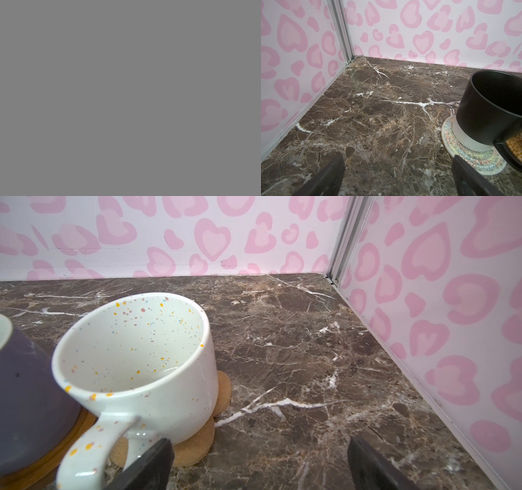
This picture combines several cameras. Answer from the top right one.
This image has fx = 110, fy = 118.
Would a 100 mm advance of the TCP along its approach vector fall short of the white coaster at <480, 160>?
no
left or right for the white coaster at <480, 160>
right
